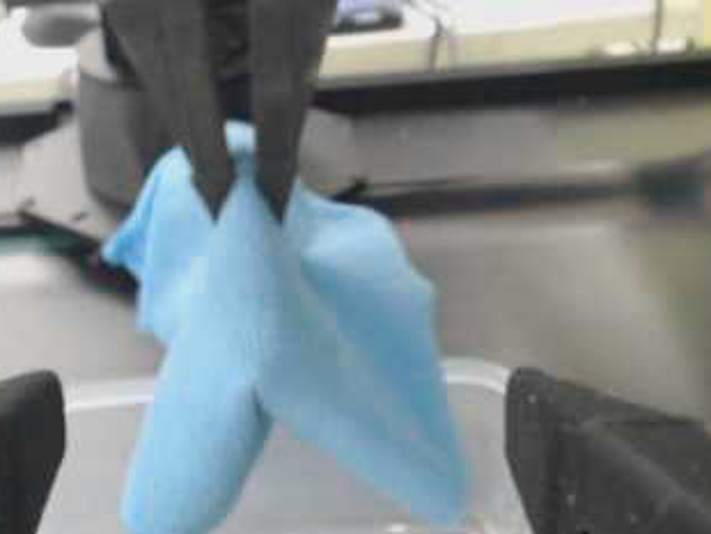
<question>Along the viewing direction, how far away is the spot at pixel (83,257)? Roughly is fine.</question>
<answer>around 759 millimetres</answer>
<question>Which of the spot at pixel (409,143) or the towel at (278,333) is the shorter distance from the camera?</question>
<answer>the towel at (278,333)</answer>
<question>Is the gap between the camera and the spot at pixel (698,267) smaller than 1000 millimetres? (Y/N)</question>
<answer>Y</answer>
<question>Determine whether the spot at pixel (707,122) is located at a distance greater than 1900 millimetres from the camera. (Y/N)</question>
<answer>N</answer>
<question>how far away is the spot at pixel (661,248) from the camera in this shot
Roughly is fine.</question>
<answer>around 764 millimetres</answer>
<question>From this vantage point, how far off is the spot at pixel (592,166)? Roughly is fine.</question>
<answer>around 844 millimetres</answer>
